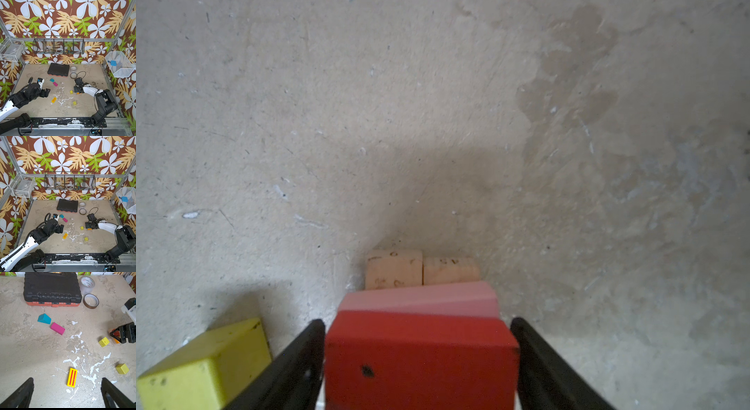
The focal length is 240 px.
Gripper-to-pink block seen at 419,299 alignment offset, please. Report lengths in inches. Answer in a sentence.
Jog 0.1 inches to the right and 0.6 inches up.
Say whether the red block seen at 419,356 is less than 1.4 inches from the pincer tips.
yes
